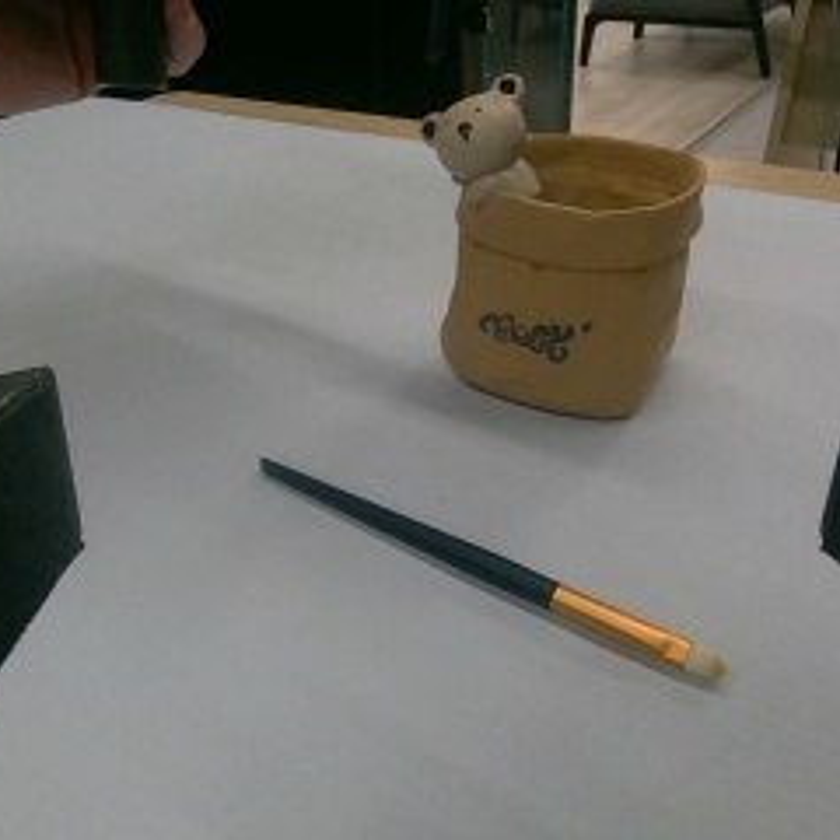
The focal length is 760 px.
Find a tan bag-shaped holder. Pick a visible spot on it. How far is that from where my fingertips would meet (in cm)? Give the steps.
Where the fingertips would meet: pixel (467, 464), depth ≈ 11.2 cm
Tan bag-shaped holder: pixel (572, 264), depth ≈ 23.0 cm
Forward = object depth − fingertip depth = 23.0 − 11.2 = 11.8 cm
Right of the fingertips ≈ 4.1 cm
Down from the fingertips ≈ -5.3 cm
Total distance = √(forward² + right² + down²) = √(11.8² + 4.1² + (-5.3)²) = 13.6 cm
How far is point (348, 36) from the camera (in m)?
1.515
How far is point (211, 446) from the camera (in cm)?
27.0
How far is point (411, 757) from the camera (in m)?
0.171
